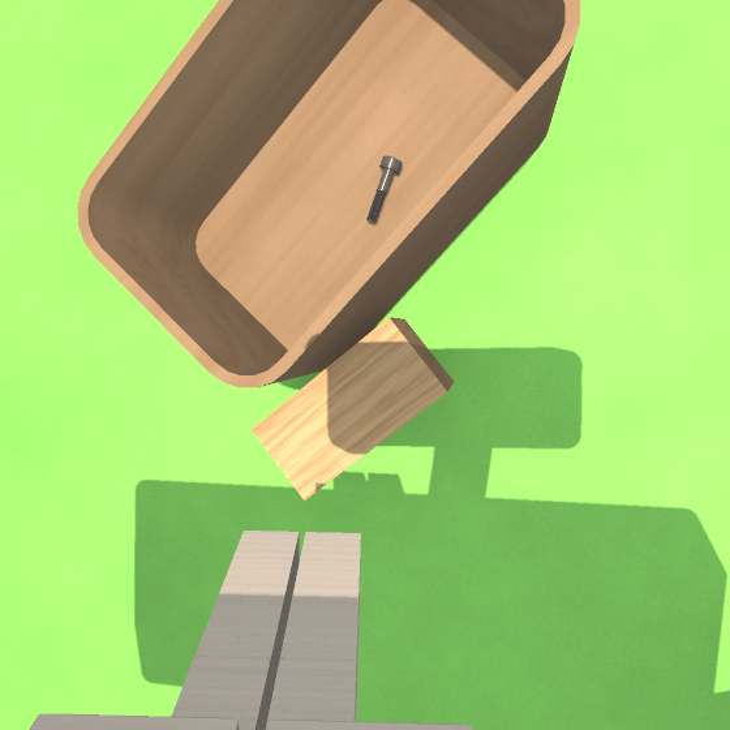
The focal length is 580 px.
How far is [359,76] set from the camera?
0.162m

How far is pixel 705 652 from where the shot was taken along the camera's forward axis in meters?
0.156

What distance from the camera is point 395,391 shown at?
141mm

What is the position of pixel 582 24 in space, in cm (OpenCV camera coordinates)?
(5.7, -8.9, 15.2)

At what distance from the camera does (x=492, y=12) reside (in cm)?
13.5

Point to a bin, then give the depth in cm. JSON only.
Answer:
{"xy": [300, 172], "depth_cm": 16.7}

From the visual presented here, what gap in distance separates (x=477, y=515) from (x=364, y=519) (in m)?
0.033

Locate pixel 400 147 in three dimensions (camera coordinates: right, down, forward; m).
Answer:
(0.010, -0.060, 0.161)

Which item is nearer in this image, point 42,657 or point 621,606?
point 621,606

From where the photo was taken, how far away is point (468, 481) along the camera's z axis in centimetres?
16.6

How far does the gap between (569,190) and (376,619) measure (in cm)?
13.4

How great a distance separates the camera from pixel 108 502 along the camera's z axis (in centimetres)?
19.1

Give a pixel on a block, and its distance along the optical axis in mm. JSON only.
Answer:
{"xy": [352, 406], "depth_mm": 144}

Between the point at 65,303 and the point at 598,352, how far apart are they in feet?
0.539

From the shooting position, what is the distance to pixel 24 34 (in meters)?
0.187

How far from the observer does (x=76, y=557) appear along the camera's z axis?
195 mm

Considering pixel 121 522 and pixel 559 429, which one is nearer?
pixel 559 429

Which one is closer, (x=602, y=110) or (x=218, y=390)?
(x=602, y=110)

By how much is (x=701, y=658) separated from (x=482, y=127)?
15.4 centimetres

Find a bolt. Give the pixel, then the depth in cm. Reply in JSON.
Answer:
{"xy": [383, 184], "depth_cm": 15.8}
